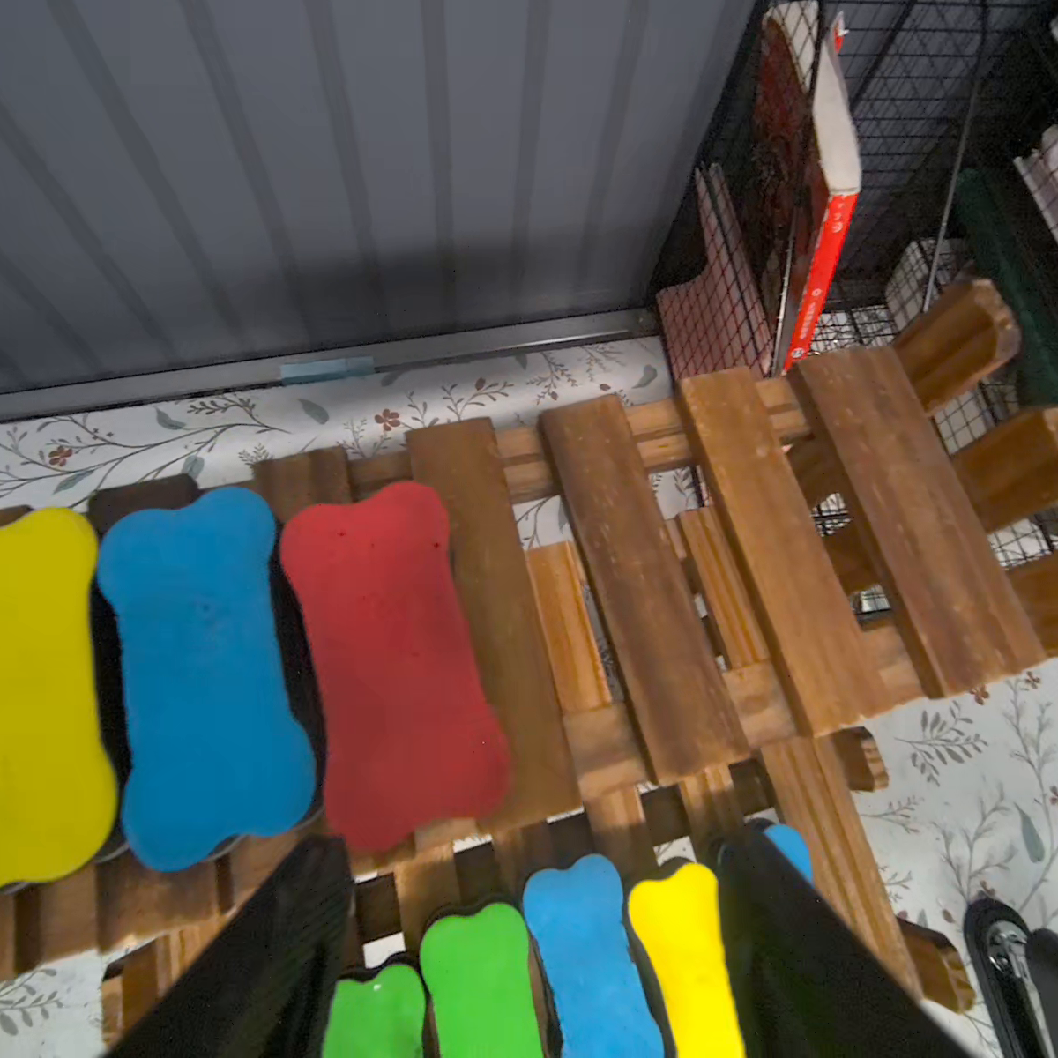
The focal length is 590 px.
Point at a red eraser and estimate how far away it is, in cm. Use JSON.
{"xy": [416, 743], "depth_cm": 11.6}
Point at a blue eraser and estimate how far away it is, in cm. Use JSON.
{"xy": [222, 755], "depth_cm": 11.8}
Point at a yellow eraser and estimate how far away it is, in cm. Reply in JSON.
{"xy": [5, 809], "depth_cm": 11.1}
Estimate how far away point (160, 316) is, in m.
0.439
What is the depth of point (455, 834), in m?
0.119
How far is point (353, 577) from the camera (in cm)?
12.4
